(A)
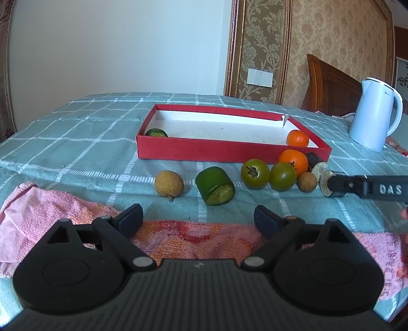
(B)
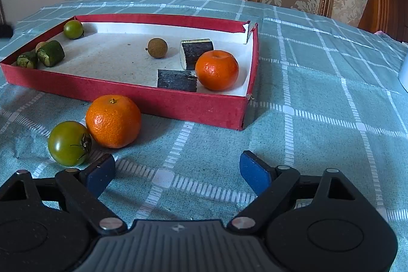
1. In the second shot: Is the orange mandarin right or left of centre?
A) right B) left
B) left
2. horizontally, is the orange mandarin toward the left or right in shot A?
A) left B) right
B) right
